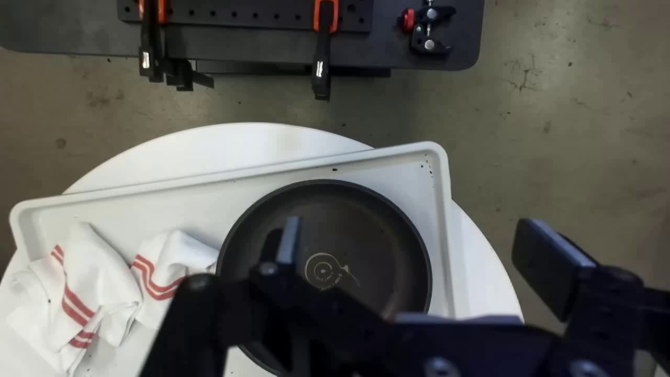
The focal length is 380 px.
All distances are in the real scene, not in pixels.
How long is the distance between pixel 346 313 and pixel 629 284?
8.9 cm

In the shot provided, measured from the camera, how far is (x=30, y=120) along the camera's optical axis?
53.87 inches

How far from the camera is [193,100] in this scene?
134.1 centimetres

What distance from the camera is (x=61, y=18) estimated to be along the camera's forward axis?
1.586 ft

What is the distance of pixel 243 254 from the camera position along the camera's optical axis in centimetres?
57.8

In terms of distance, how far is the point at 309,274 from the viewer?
0.607 metres

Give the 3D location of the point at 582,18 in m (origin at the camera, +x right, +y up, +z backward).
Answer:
(0.809, 0.562, -1.259)

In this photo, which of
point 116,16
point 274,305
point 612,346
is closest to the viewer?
point 612,346

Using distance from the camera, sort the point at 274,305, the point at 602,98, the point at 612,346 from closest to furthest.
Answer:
the point at 612,346, the point at 274,305, the point at 602,98

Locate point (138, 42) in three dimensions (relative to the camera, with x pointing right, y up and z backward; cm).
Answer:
(-24.8, 18.7, -48.7)

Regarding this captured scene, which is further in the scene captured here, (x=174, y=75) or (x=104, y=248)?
(x=104, y=248)

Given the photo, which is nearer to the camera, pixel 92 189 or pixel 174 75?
pixel 174 75

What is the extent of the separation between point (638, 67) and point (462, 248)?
3.856 ft

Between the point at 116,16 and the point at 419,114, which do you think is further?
the point at 419,114

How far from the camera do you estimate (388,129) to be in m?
1.330

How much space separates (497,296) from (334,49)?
1.483ft

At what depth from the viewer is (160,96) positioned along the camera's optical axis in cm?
134.5

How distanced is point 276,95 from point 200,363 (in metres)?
1.313

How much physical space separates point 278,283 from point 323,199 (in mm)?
477

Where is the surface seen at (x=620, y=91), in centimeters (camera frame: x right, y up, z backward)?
(96.1, 33.1, -129.4)

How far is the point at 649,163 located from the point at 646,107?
0.633 feet

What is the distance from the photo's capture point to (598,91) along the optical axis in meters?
1.294

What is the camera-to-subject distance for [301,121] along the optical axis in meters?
1.338
